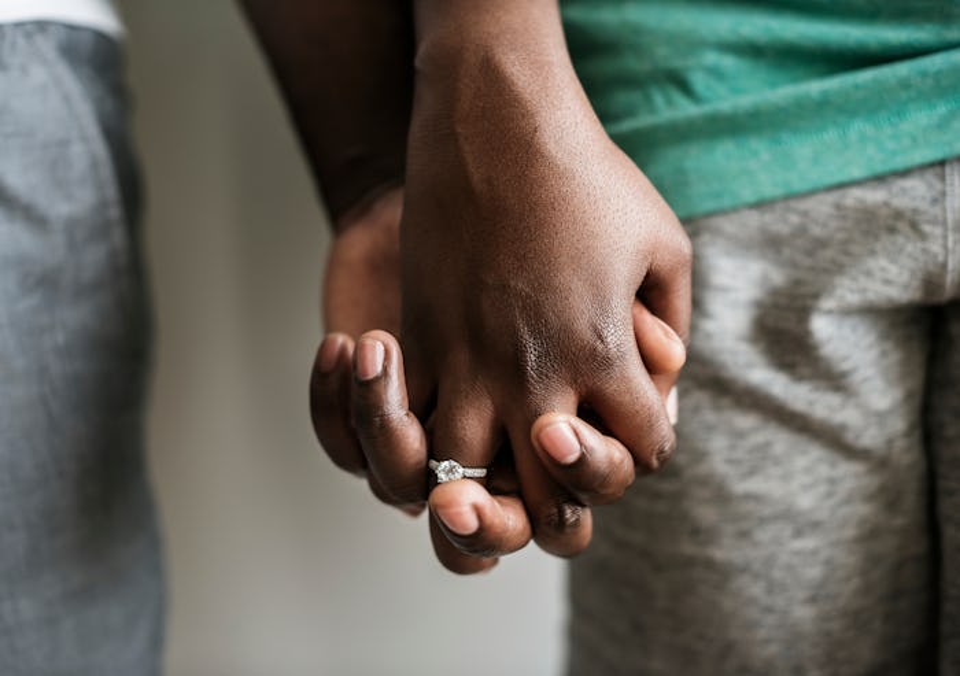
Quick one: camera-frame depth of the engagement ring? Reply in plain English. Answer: 37.6 cm or so.
